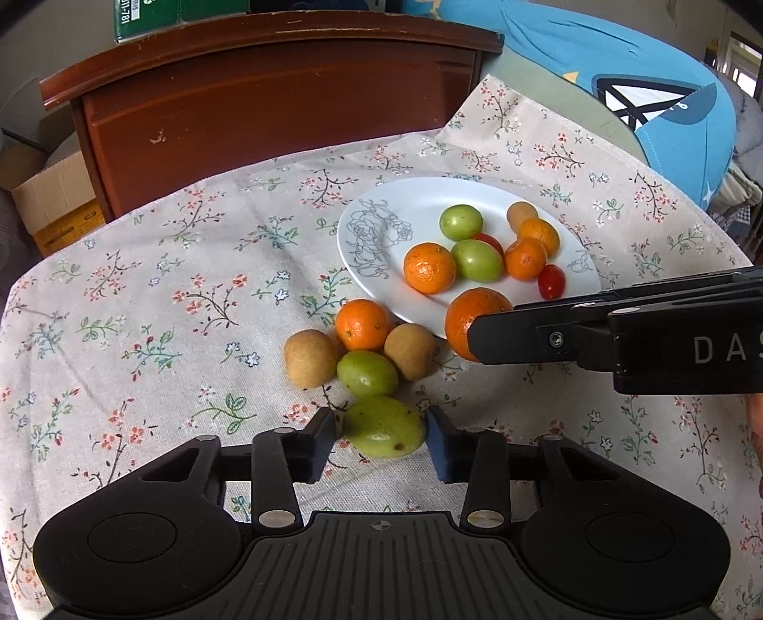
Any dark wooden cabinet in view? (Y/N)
Y
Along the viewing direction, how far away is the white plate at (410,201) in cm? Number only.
29.7
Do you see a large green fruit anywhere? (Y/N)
Y
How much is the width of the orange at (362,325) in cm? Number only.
2.9
